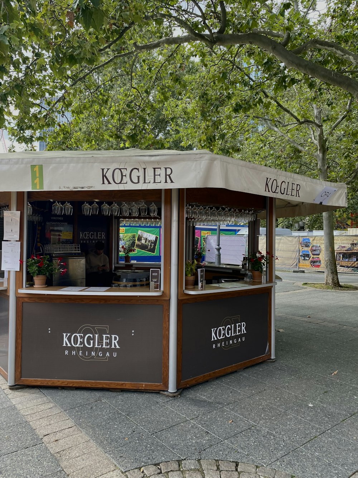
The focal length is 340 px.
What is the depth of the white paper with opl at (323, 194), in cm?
459.4
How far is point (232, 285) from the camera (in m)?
4.48
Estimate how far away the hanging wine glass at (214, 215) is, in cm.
552.0
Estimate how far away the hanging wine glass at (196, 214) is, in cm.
514.8
